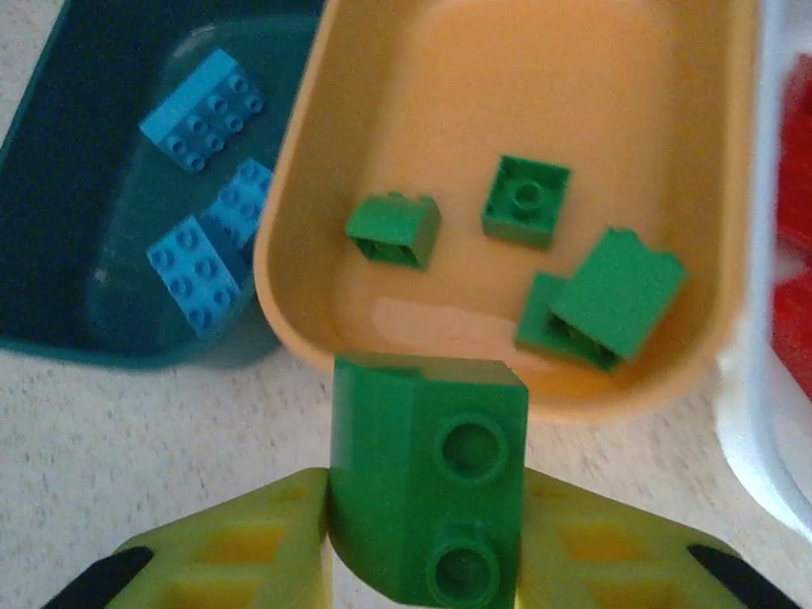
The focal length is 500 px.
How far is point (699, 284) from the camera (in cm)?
16.4
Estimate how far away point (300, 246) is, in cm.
20.4
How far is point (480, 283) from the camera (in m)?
0.228
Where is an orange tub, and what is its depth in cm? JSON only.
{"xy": [624, 91], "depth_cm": 23.7}
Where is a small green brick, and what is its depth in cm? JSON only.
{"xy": [393, 229], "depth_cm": 21.3}
